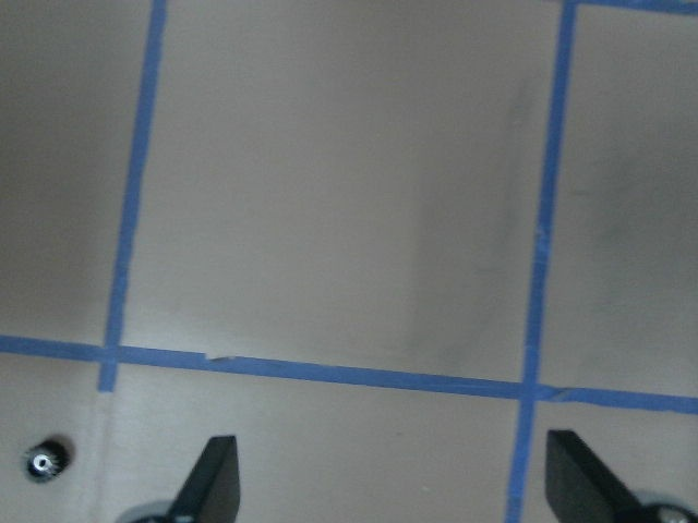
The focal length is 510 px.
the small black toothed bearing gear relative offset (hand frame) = left by 0.187 meters; down by 0.070 meters; forward by 0.123 meters
